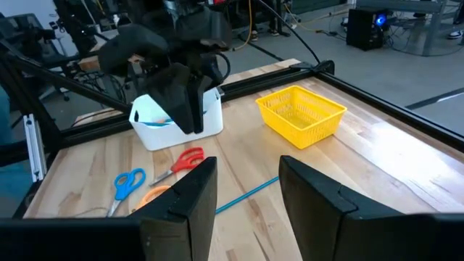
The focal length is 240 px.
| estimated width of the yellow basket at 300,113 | 6 inches |
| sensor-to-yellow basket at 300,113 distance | 21 inches |
